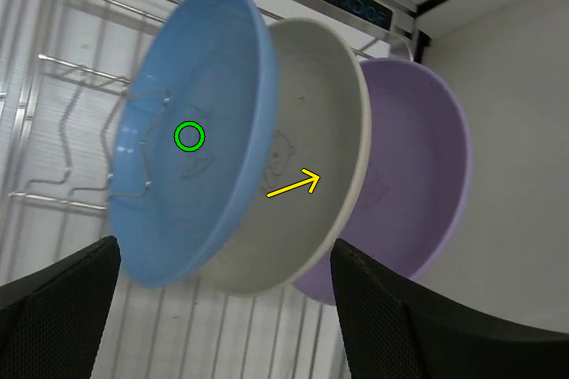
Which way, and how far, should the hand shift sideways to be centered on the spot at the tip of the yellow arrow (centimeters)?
About 5.5cm to the right, I think.
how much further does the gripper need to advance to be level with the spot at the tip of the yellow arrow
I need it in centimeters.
About 9.6cm, forward only.
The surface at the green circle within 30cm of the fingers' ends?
Yes
